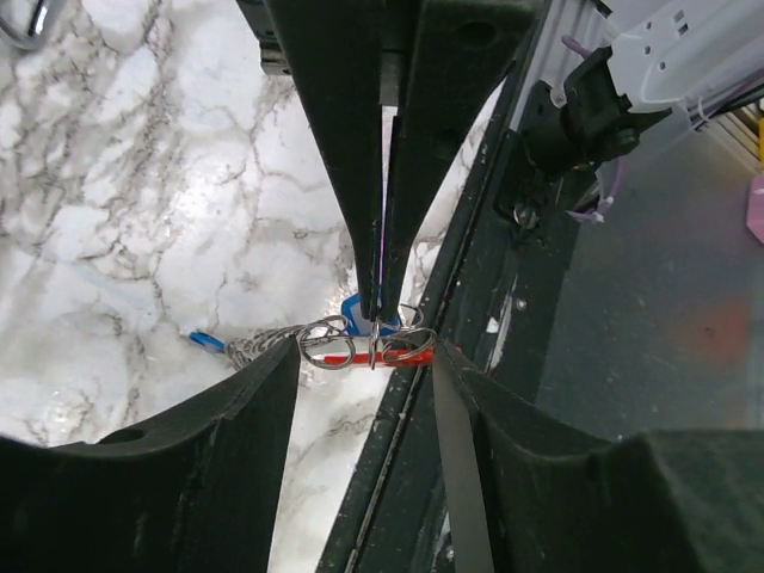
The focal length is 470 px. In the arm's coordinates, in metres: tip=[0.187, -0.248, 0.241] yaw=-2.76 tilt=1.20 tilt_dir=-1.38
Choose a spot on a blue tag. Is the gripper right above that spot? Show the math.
Blue tag: at (359, 327)
Spot straight below the gripper: (244, 394)
Offset right in the picture: about 0.009 m
Offset up in the picture: about 0.012 m
Picture right, in the arm's axes = (cos(yaw), sin(yaw)) = (cos(-2.76), sin(-2.76)) = (-0.928, -0.372)
Picture up, in the arm's axes = (-sin(yaw), cos(yaw)) = (0.372, -0.928)
Move = offset right * picture right + offset up * picture up = 0.009 * (-0.928, -0.372) + 0.012 * (0.372, -0.928) = (-0.004, -0.014) m
New position = tip + move = (0.187, -0.248) + (-0.004, -0.014) = (0.183, -0.262) m
Length of the move = sqrt((-0.004)^2 + (-0.014)^2) = 0.015 m
Lined up (within 0.02 m)? 0.015 < 0.02, so yes
